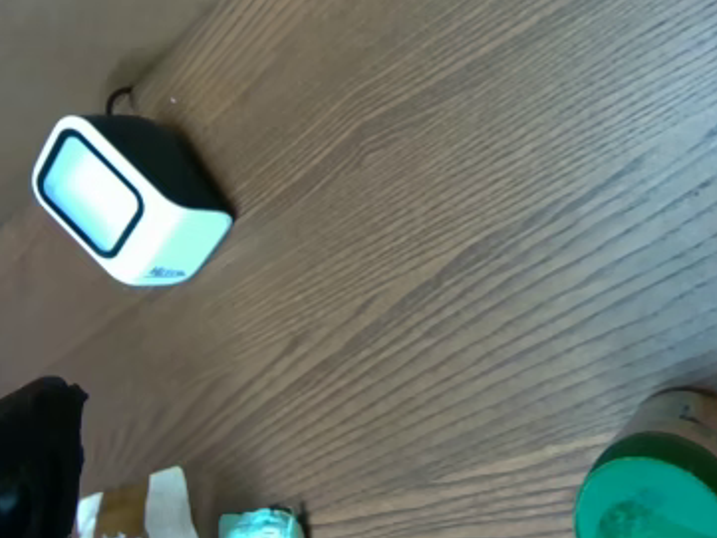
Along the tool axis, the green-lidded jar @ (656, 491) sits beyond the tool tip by 101 mm.
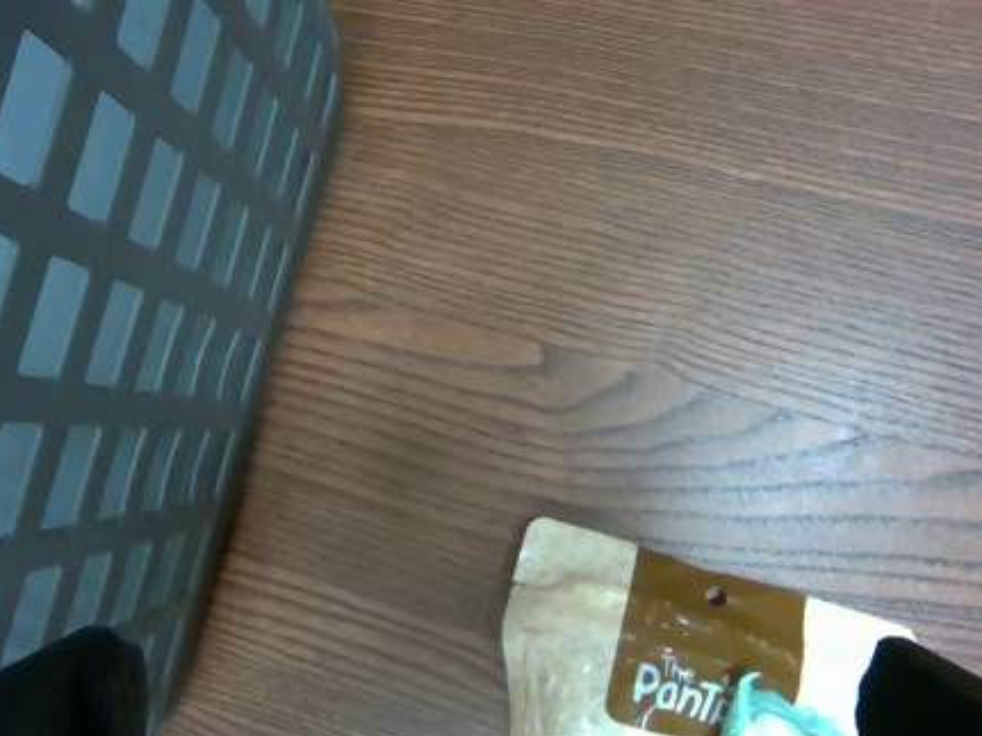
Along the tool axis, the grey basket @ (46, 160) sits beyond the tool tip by 79 mm.
